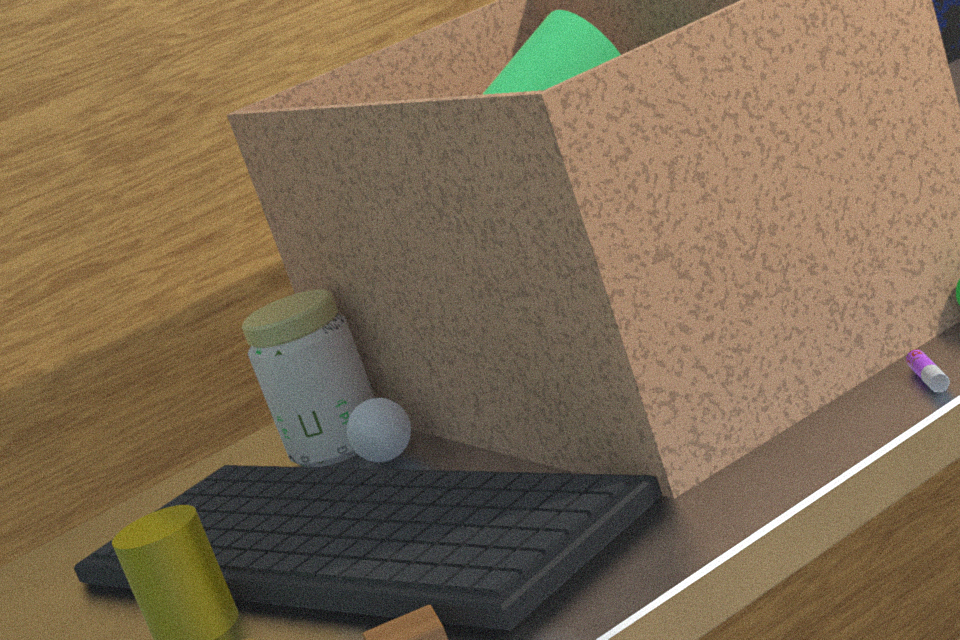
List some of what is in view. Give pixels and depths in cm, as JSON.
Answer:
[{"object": "jar", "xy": [308, 374], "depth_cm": 108.8}, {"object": "ball", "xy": [378, 430], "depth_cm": 106.1}]

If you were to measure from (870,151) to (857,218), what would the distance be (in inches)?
1.46

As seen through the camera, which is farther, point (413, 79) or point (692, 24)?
point (413, 79)

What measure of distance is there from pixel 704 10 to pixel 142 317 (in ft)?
1.81

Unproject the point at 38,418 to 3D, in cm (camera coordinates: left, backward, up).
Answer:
(34.9, -137.2, -7.8)

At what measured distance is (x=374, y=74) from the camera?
1.20 meters

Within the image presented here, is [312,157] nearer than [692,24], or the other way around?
[692,24]

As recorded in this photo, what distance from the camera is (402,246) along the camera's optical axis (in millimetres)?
1021

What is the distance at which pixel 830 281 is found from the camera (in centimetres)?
93.4

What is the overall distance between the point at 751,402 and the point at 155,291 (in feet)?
2.15

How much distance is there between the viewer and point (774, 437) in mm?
920

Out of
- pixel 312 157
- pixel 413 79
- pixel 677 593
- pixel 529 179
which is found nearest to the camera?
pixel 677 593

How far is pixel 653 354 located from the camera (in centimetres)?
87.5

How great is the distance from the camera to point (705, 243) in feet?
2.91

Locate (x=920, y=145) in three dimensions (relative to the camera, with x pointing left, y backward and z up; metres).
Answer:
(-0.244, -0.961, 0.097)

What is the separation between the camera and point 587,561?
85.2 cm

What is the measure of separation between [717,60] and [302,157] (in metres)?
0.31

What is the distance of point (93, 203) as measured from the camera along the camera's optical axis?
4.545 ft
